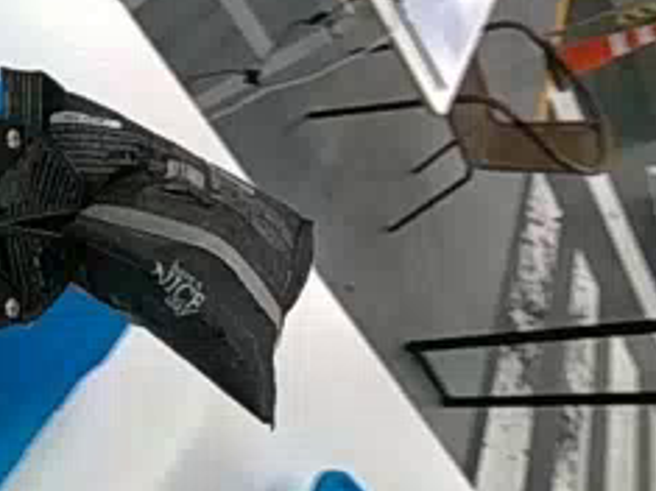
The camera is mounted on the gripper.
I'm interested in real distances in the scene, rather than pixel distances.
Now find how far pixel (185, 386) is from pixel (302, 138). 5.2 feet
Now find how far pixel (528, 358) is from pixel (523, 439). 1.4 feet
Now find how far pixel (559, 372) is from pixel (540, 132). 6.2 feet
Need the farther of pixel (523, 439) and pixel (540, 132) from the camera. Pixel (523, 439)
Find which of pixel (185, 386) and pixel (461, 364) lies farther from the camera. Pixel (461, 364)
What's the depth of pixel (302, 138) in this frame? 6.5 feet
